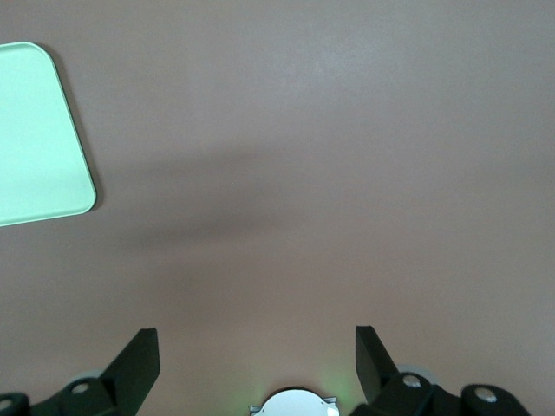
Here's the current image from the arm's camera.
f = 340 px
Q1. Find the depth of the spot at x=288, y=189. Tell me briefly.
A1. From the lens, the spot at x=288, y=189 is about 56.7 cm away.

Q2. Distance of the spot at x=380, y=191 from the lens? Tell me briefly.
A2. Relative to the camera, the spot at x=380, y=191 sits at a depth of 57.2 cm.

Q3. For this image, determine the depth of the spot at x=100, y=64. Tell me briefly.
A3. The z-distance from the camera to the spot at x=100, y=64 is 50.1 cm.

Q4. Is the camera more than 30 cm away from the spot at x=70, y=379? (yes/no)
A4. yes

